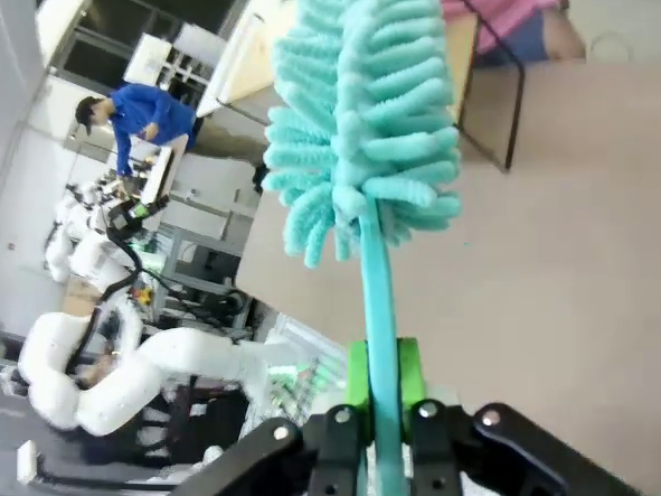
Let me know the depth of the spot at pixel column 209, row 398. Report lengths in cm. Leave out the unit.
215.9
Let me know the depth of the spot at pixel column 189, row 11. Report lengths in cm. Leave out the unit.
573.6
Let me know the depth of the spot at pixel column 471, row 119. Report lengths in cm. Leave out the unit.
68.7
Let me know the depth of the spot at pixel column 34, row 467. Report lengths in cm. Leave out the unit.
39.8
